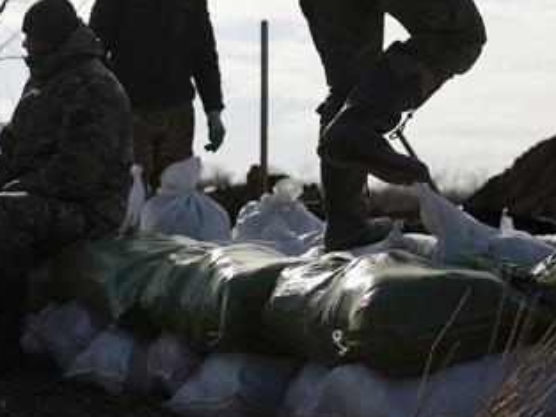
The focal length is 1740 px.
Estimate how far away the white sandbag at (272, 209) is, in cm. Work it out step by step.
Edges: (235, 224), (323, 224)
Physical size ~ 31.6 cm
Size in the image = 323 - 235 = 88 px
Distance from the camera = focal length * physical size / size in the image = 1740 * 31.6 / 88 = 624.8 cm
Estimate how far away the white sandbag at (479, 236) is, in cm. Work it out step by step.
Edges: (412, 188), (552, 253)
Physical size ~ 37.6 cm
Size in the image = sqrt((552 - 412)**2 + (253 - 188)**2) = 154 px
Distance from the camera = focal length * physical size / size in the image = 1740 * 37.6 / 154 = 424.8 cm
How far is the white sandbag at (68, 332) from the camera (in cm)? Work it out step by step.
Edges: (78, 304), (33, 355)
Physical size ~ 21.1 cm
Size in the image = sqrt((78 - 33)**2 + (355 - 304)**2) = 68 px
Distance from the camera = focal length * physical size / size in the image = 1740 * 21.1 / 68 = 539.9 cm
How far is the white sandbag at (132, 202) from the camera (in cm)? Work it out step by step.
Edges: (139, 167), (127, 232)
Physical size ~ 23.4 cm
Size in the image = sqrt((139 - 127)**2 + (232 - 167)**2) = 66 px
Distance from the camera = focal length * physical size / size in the image = 1740 * 23.4 / 66 = 616.9 cm
